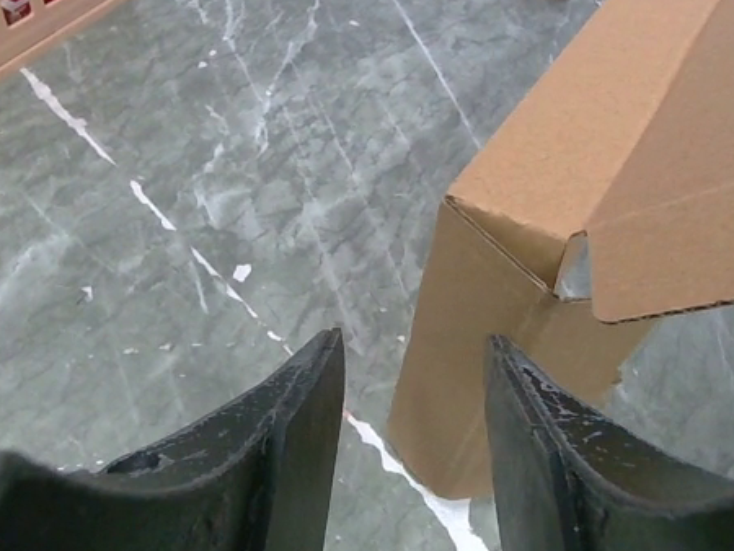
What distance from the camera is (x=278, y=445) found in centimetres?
9.0

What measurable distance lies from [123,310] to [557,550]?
21.0 centimetres

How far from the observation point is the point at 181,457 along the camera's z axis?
0.266 feet

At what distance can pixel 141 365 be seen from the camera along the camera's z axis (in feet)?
0.789

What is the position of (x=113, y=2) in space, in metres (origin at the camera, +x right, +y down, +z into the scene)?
(-0.127, -0.137, 0.329)

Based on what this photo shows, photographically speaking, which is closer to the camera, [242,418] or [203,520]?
[203,520]

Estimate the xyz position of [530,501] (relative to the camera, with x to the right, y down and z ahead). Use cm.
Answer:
(2.4, 3.3, 9.0)

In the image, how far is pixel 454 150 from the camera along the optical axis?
329 mm

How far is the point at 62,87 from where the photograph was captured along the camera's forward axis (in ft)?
0.984

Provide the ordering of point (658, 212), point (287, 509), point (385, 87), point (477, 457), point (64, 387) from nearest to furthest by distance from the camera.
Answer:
1. point (287, 509)
2. point (658, 212)
3. point (477, 457)
4. point (64, 387)
5. point (385, 87)

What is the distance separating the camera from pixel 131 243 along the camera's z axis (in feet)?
0.871

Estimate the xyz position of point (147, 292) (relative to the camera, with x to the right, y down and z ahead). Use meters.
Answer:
(-0.085, 0.007, 0.256)

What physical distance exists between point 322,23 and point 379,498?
0.845 ft

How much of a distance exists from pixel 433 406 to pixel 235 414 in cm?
11.1

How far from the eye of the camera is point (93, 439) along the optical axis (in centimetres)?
22.4

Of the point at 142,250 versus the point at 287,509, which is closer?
the point at 287,509

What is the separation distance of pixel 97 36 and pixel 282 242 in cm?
14.5

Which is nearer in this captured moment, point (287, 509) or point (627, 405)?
point (287, 509)

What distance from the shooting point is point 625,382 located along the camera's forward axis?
0.909 feet

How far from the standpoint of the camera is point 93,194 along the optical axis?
27.4 centimetres

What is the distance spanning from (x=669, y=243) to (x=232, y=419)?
0.082 metres

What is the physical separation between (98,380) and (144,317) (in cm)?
2.9

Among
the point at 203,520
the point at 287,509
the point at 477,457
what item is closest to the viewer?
the point at 203,520
